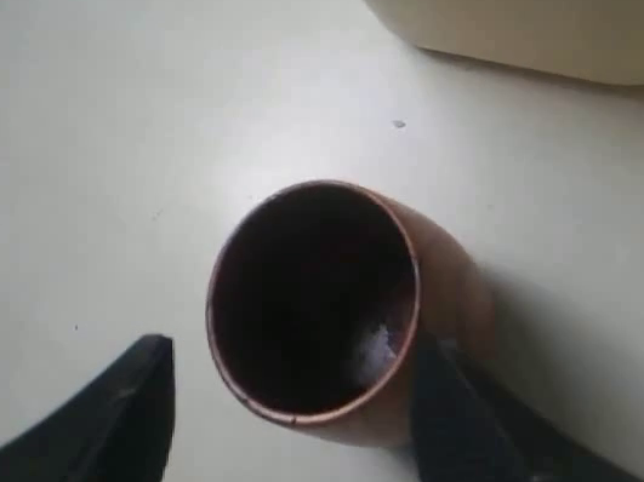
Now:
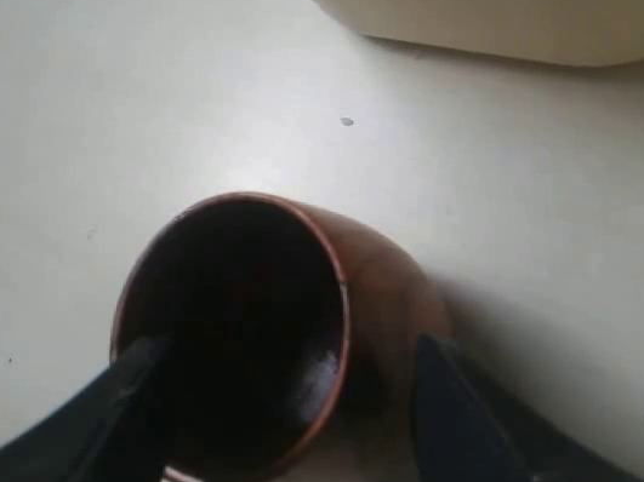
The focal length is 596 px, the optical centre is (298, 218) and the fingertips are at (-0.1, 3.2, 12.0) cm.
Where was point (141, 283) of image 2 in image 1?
[232, 258]
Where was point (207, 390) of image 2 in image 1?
[279, 351]
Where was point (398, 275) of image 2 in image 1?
[453, 258]
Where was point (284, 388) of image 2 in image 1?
[341, 354]
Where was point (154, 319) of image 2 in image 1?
[241, 289]
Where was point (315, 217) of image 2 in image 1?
[390, 204]
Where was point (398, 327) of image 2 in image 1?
[454, 303]
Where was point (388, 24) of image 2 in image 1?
[443, 39]
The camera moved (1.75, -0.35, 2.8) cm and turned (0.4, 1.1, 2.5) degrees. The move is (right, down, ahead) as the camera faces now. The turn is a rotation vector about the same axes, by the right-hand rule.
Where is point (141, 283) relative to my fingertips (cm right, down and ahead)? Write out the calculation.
Match in image 1: (232, 258)
Lens distortion: small
With the camera's turn undone = (232, 258) rotated by (-0.4, -1.1, -2.5) degrees = (222, 265)
Disparity in x = 222 − 141 = 81 px
Pixels from centre = 222 − 298 = -76 px
Depth = (focal length × move right − pixels from centre × move ahead) / disparity = (596 × 1.75 − (-76) × 2.8) / 81 = (1043 − (-212.8)) / 81 = 1255.8 / 81 = 15.5 cm
Right of the camera = (x − centre x) × depth / focal length = (141 − 298) × 15.5 / 596 = -4.1 cm
Down from the camera = (y − centre y) × depth / focal length = (283 − 218) × 15.5 / 596 = 1.7 cm
From the fingertips = (right, down, depth) − fingertips = (-4.1, 1.7, 15.5) − (-0.1, 3.2, 12.0) = (-4.0, -1.5, 3.5) cm
Would the fingertips close on that exact spot? no
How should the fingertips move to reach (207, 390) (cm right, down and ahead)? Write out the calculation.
Match in image 1: (279, 351)
Lens distortion: small
With the camera's turn undone = (279, 351) rotated by (-0.4, -1.1, -2.5) degrees = (273, 356)
Disparity in x = 273 − 207 = 66 px
Pixels from centre = 273 − 298 = -25 px
Depth = (focal length × move right − pixels from centre × move ahead) / disparity = (596 × 1.75 − (-25) × 2.8) / 66 = (1043 − (-70)) / 66 = 1113 / 66 = 16.9 cm
Right of the camera = (x − centre x) × depth / focal length = (207 − 298) × 16.9 / 596 = -2.6 cm
Down from the camera = (y − centre y) × depth / focal length = (390 − 218) × 16.9 / 596 = 4.9 cm
From the fingertips = (right, down, depth) − fingertips = (-2.6, 4.9, 16.9) − (-0.1, 3.2, 12.0) = (-2.5, 1.7, 4.9) cm
Would the fingertips close on that exact spot? no
